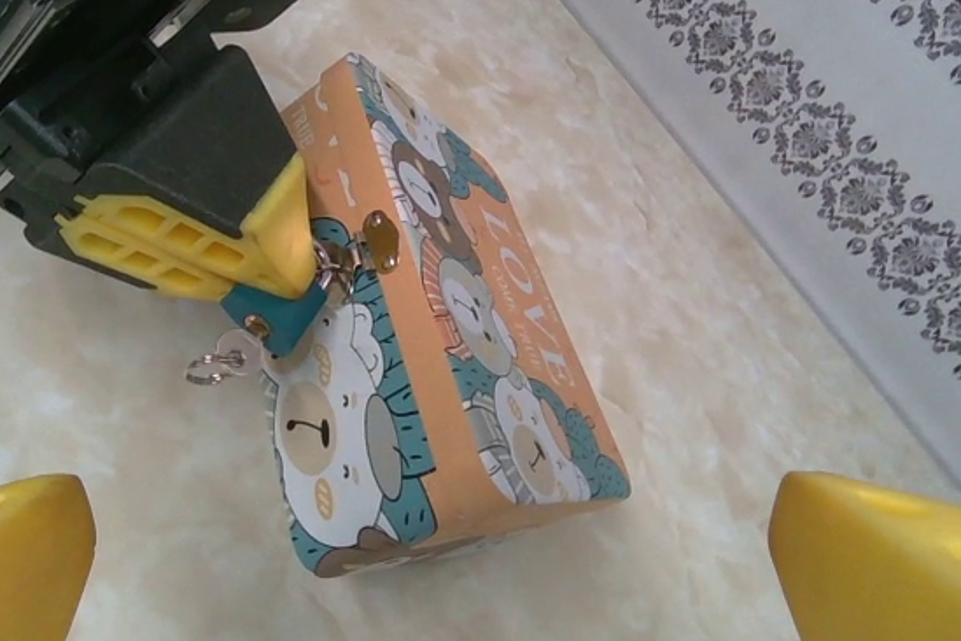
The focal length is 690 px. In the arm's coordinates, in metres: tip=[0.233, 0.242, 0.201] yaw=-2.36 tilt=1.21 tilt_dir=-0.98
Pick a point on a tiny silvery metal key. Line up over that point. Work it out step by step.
Tiny silvery metal key: pixel (214, 366)
Spot straight below the gripper: below the picture
Error right in the picture: about -0.023 m
Error up in the picture: about 0.065 m
Picture right, in the arm's axes = (cos(yaw), sin(yaw)) = (cos(-2.36), sin(-2.36)) = (-0.710, -0.704)
Picture up, in the arm's axes = (-sin(yaw), cos(yaw)) = (0.704, -0.710)
Move = error right * picture right + error up * picture up = -0.023 * (-0.710, -0.704) + 0.065 * (0.704, -0.710) = (0.062, -0.030) m
Goal = tip + move = (0.233, 0.242) + (0.062, -0.030) = (0.295, 0.212) m
Distance to move = sqrt(0.062^2 + (-0.030)^2) = 0.069 m
Lined up already (within 0.02 m)? 0.069 >= 0.02, so no
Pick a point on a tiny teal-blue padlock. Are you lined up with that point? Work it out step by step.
Tiny teal-blue padlock: pixel (286, 324)
Spot straight below the gripper: below the picture
Error right in the picture: about -0.007 m
Error up in the picture: about 0.080 m
Picture right, in the arm's axes = (cos(yaw), sin(yaw)) = (cos(-2.36), sin(-2.36)) = (-0.710, -0.704)
Picture up, in the arm's axes = (-sin(yaw), cos(yaw)) = (0.704, -0.710)
Move = error right * picture right + error up * picture up = -0.007 * (-0.710, -0.704) + 0.080 * (0.704, -0.710) = (0.061, -0.052) m
Goal = tip + move = (0.233, 0.242) + (0.061, -0.052) = (0.294, 0.190) m
Distance to move = sqrt(0.061^2 + (-0.052)^2) = 0.080 m
Lined up (within 0.02 m)? 0.080 >= 0.02, so no
